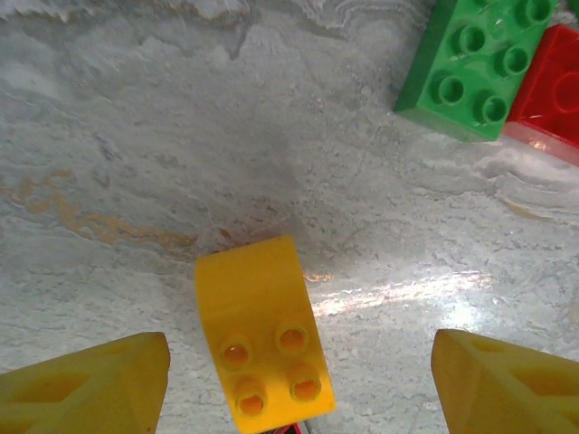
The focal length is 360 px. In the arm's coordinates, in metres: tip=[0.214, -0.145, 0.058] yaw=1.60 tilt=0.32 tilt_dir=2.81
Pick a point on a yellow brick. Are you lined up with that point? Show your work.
Yellow brick: pixel (256, 314)
Going straight down, the gripper lands at: (296, 341)
Error right in the image ≈ -0.011 m
Error up in the image ≈ 0.007 m
Image right, in the arm's axes = (cos(yaw), sin(yaw)) = (cos(1.60), sin(1.60)) = (-0.029, 1.000)
Image up, in the arm's axes = (-sin(yaw), cos(yaw)) = (-1.000, -0.029)
Move = error right × image right + error up × image up = -0.011 × (-0.029, 1.000) + 0.007 × (-1.000, -0.029) = (-0.007, -0.011) m
Target = tip + move = (0.214, -0.145) + (-0.007, -0.011) = (0.207, -0.156) m
Distance to move = √((-0.007)² + (-0.011)²) = 0.013 m
Lined up (within 0.02 m)? 0.013 < 0.02, so yes
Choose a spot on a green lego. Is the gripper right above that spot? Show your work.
Green lego: pixel (479, 44)
Going straight down, the gripper lands at: (296, 341)
Error right in the image ≈ 0.061 m
Error up in the image ≈ 0.085 m
Image right, in the arm's axes = (cos(yaw), sin(yaw)) = (cos(1.60), sin(1.60)) = (-0.029, 1.000)
Image up, in the arm's axes = (-sin(yaw), cos(yaw)) = (-1.000, -0.029)
Move = error right × image right + error up × image up = 0.061 × (-0.029, 1.000) + 0.085 × (-1.000, -0.029) = (-0.087, 0.059) m
Target = tip + move = (0.214, -0.145) + (-0.087, 0.059) = (0.127, -0.086) m
Distance to move = √((-0.087)² + 0.059²) = 0.105 m
Lined up (within 0.02 m)? 0.105 ≥ 0.02, so no
